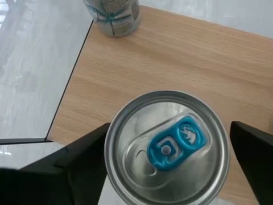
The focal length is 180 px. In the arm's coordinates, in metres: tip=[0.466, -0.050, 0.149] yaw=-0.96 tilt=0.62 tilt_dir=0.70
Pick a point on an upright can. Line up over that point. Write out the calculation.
Upright can: pixel (166, 149)
Spot straight below the gripper: (172, 132)
Offset right in the picture ≈ -0.004 m
Offset up in the picture ≈ -0.009 m
Picture right, in the arm's axes = (cos(yaw), sin(yaw)) = (cos(-0.96), sin(-0.96)) = (0.574, -0.819)
Picture up, in the arm's axes = (-sin(yaw), cos(yaw)) = (0.819, 0.574)
Move = offset right * picture right + offset up * picture up = -0.004 * (0.574, -0.819) + (-0.009) * (0.819, 0.574) = (-0.010, -0.002) m
Target = tip + move = (0.466, -0.050) + (-0.010, -0.002) = (0.456, -0.052) m
Distance to move = sqrt((-0.010)^2 + (-0.002)^2) = 0.010 m
Lined up already (within 0.02 m)? 0.010 < 0.02, so yes
